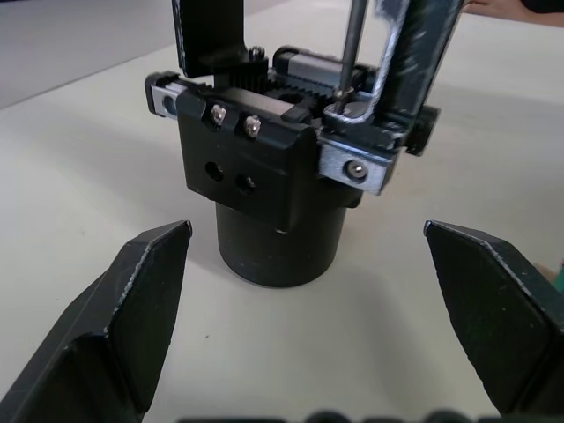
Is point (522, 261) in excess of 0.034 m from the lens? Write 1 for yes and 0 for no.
1

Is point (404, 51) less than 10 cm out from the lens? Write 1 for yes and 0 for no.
1

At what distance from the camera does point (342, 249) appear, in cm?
Around 13.8 cm

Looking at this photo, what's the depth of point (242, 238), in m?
Around 0.111 m

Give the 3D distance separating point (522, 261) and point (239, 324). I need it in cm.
Around 8.0 cm

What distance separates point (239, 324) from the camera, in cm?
Around 11.2 cm

